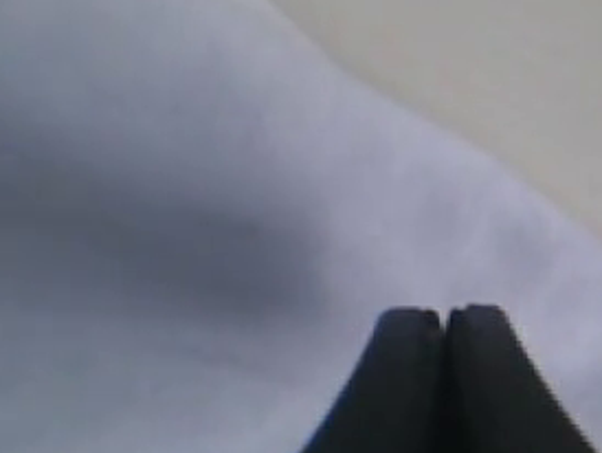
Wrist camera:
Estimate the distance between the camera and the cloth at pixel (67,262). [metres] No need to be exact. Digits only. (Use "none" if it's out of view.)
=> 0.15
